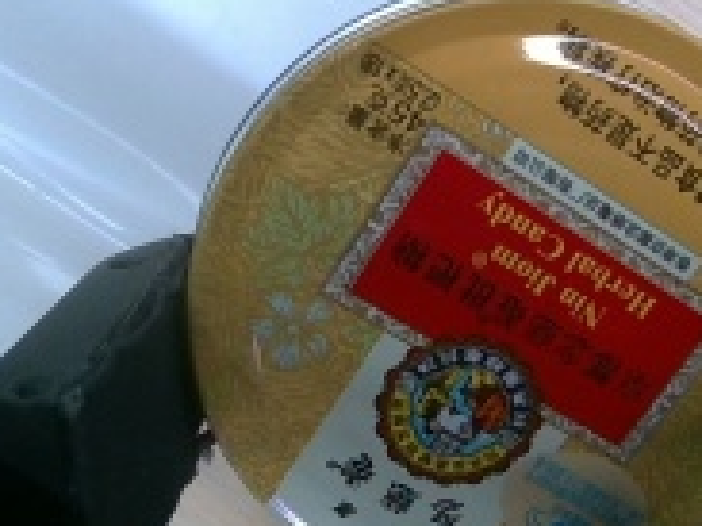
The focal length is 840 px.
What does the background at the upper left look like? A shiny, whitish surface
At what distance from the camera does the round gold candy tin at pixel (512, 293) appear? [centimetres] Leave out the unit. 7.6
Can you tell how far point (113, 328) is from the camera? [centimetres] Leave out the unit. 7.4
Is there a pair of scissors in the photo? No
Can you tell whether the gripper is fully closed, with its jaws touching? Can't tell; only one dark jaw is visible
